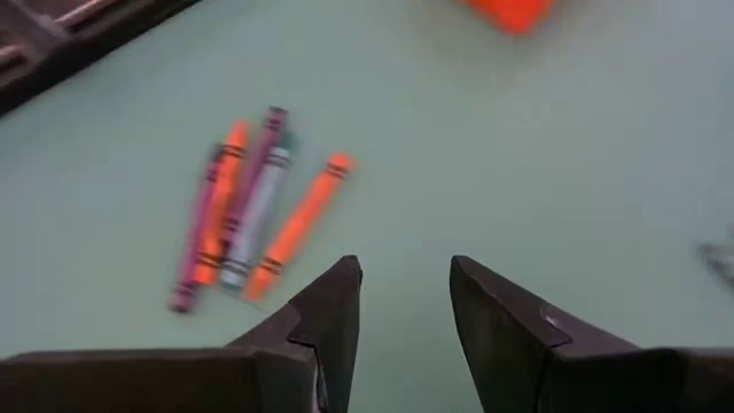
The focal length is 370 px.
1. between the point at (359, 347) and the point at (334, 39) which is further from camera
point at (334, 39)
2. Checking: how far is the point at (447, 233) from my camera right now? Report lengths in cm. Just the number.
22.0
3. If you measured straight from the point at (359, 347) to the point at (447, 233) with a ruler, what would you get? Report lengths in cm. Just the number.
8.1
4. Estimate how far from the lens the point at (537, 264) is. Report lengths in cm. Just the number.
21.8
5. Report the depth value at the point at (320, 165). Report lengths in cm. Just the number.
22.6
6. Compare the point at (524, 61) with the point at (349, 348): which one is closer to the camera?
point at (349, 348)
